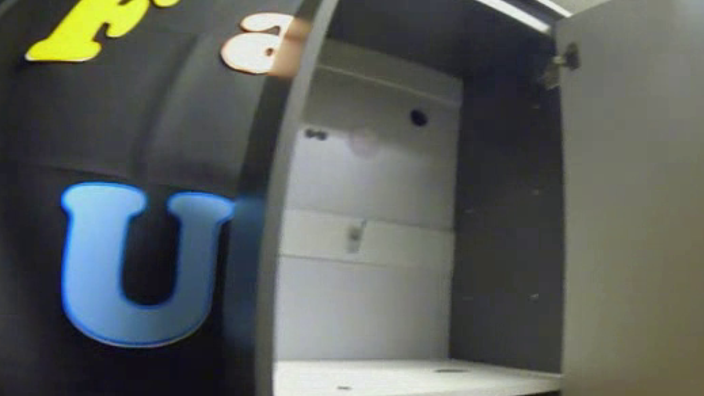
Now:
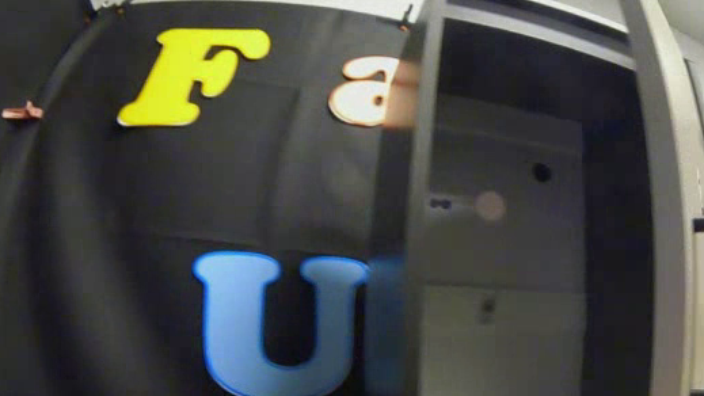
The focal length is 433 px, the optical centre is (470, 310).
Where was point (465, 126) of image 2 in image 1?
[350, 70]
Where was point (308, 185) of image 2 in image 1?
[188, 122]
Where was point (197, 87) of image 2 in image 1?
[104, 28]
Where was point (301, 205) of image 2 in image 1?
[179, 141]
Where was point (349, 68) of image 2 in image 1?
[248, 21]
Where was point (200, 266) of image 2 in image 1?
[68, 196]
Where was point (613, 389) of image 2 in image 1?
[484, 328]
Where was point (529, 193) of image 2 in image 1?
[405, 135]
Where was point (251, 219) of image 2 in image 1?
[128, 151]
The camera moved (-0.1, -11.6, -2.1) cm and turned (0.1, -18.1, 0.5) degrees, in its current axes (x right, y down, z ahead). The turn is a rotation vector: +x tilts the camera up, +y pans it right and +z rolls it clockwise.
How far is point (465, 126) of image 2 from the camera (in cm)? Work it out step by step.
In image 1: (350, 70)
Lens distortion: too large to triangulate
Depth by eye: about 69.4 cm
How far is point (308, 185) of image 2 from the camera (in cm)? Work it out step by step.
In image 1: (188, 122)
Lens distortion: too large to triangulate
Depth by eye: about 76.4 cm
